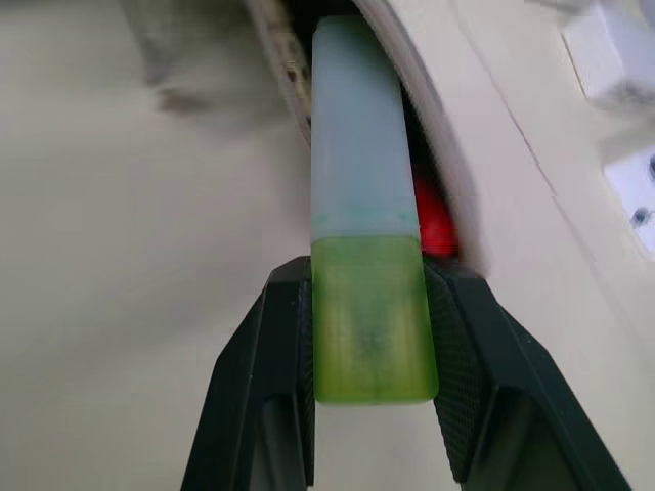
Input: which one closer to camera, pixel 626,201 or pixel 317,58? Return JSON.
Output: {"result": "pixel 317,58"}
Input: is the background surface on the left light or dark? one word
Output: Light
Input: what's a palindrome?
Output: It's a word or phrase that reads the same forwards and backwards, like "level".
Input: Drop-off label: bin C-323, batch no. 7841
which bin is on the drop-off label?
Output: Bin C-323
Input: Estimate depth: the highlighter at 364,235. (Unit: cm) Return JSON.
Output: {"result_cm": 8.6}
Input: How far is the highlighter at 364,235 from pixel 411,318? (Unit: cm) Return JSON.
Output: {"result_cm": 2.0}
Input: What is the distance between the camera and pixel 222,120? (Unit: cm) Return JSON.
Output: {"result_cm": 15.7}
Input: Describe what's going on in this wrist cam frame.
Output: A black two-jaw gripper has a flat marker-like object with a translucent green end and a pale, whitish body between its fingers. The object's far end reaches into a dark opening with a curved white rim, and something red shows beside it. The surface around it is pale and plain, with some white items at the right edge.
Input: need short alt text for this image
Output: A black robot gripper holds a green-ended, pale-bodied object at the opening of a white container.
